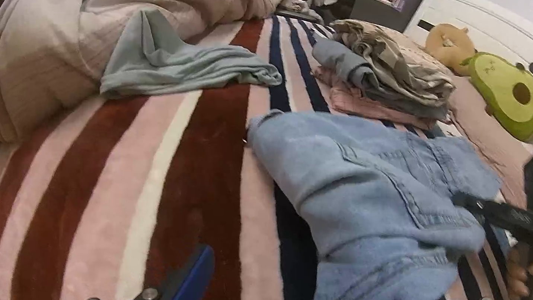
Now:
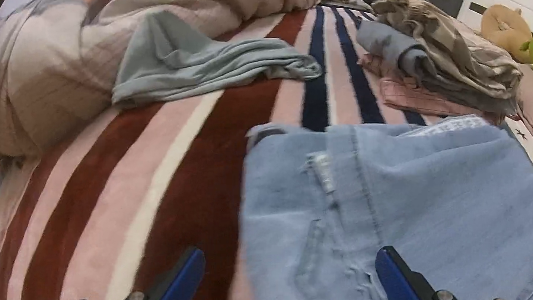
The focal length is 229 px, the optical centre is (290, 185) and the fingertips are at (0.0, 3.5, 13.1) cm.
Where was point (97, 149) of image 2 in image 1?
[88, 134]
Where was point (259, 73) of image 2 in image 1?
[232, 78]
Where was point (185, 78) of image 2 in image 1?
[171, 76]
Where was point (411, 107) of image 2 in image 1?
[356, 112]
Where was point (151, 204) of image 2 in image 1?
[156, 180]
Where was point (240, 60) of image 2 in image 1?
[217, 65]
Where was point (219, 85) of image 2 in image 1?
[198, 86]
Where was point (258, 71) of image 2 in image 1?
[231, 76]
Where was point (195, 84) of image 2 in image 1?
[178, 82]
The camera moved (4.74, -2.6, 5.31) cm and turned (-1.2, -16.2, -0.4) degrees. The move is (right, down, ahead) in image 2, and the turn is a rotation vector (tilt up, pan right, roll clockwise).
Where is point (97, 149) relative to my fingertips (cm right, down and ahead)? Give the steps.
Same point in image 1: (88, 134)
Lens distortion: significant, but it mostly cancels in the depth
Corrected for the turn = (88, 134) rotated by (1.2, 16.2, 0.4) degrees = (182, 137)
Disparity in x = 182 − 97 = 85 px
Pixels from centre = 182 − 290 = -108 px
Depth = (focal length × move right − pixels from centre × move ahead) ÷ disparity = (229 × 4.74 − (-108) × 5.31) ÷ 85 = (1085.46 − (-573.48)) ÷ 85 = 1658.94 ÷ 85 = 19.5 cm
Right of the camera ≈ -22.8 cm
Down from the camera ≈ -4.3 cm
Offset = (right, down, depth) − fingertips = (-22.8, -4.3, 19.5) − (0.0, 3.5, 13.1) = (-22.8, -7.8, 6.4) cm
Is that point where the fingertips would close? no
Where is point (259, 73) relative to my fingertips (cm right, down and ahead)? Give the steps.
Same point in image 1: (232, 78)
Lens distortion: too large to triangulate
Estimated depth ≈ 29.9 cm
Right of the camera ≈ -4.4 cm
Down from the camera ≈ -16.1 cm
Offset = (right, down, depth) − fingertips = (-4.4, -16.1, 29.9) − (0.0, 3.5, 13.1) = (-4.4, -19.6, 16.8) cm
Is that point where the fingertips would close? no
